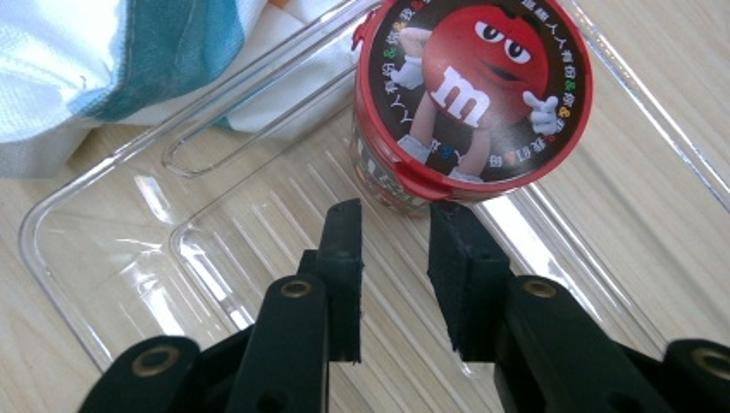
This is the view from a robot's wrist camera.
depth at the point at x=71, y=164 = 17 cm
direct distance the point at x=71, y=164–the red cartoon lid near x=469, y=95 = 18 cm
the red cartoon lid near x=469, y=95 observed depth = 10 cm
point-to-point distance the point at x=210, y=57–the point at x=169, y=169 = 7 cm
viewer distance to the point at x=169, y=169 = 17 cm
